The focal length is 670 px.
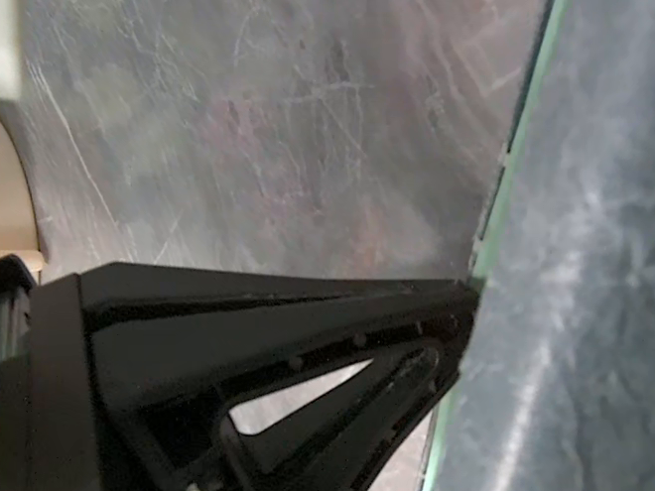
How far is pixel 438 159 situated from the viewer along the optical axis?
17.2cm

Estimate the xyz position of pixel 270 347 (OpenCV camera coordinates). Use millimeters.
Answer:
(-10, 18, 122)

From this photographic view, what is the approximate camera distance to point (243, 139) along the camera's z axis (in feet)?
0.74

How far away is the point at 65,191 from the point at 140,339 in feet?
0.68

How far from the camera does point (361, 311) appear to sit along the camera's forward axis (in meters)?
0.13

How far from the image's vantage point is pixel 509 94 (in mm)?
157

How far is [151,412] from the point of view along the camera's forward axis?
0.12 metres

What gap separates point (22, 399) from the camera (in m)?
0.11

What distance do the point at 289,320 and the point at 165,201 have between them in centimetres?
14.3

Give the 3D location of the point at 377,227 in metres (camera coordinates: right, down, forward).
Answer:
(0.015, -0.004, 0.187)

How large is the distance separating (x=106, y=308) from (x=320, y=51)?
102 mm

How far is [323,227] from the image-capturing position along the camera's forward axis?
202 millimetres

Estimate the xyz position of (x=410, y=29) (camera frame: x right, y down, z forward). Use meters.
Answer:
(0.022, -0.049, 0.177)

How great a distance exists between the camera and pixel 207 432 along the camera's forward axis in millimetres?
122

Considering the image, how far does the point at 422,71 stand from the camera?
0.17 m
